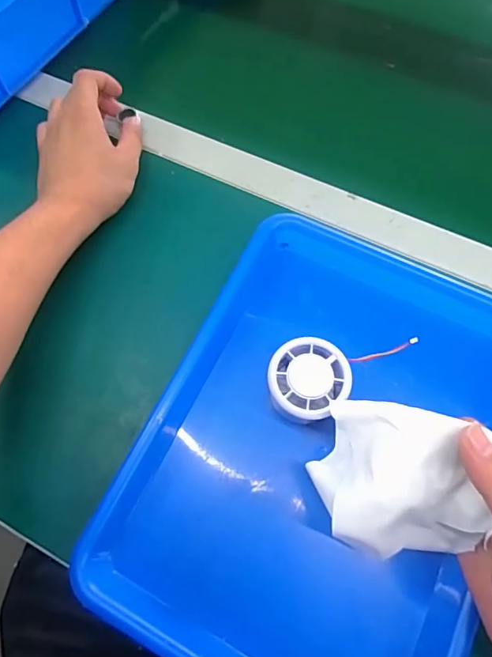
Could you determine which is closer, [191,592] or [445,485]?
[445,485]

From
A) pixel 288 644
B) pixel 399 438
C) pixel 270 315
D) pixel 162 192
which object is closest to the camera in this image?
pixel 399 438

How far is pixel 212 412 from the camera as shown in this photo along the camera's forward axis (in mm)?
380

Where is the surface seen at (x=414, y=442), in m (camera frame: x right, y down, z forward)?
(0.097, 0.066, 0.281)

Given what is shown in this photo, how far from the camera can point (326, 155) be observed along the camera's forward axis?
637 mm

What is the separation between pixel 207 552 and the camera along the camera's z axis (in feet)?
1.148

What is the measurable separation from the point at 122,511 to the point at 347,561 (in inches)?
6.66

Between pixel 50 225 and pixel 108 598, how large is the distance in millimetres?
270

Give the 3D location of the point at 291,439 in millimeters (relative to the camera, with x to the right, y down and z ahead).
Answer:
(35, 88, 380)

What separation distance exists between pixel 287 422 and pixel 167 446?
9.7 centimetres

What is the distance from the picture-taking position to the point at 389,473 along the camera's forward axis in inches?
11.21

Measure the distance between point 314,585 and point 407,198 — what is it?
47.8 centimetres

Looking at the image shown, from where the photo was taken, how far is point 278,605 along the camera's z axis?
13.46 inches

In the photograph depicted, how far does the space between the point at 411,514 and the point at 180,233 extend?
294 millimetres

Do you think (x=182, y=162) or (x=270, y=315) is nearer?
(x=270, y=315)

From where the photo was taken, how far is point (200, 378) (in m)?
0.380

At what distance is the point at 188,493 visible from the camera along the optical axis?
0.360 meters

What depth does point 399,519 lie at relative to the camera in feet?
0.957

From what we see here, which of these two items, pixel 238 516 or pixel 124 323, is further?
pixel 124 323

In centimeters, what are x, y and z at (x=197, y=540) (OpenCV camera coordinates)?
(-3.7, 15.6, 35.1)

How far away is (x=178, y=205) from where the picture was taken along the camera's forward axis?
441 mm

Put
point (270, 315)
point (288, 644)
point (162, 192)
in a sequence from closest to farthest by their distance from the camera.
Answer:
point (288, 644)
point (270, 315)
point (162, 192)

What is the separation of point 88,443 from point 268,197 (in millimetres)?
271
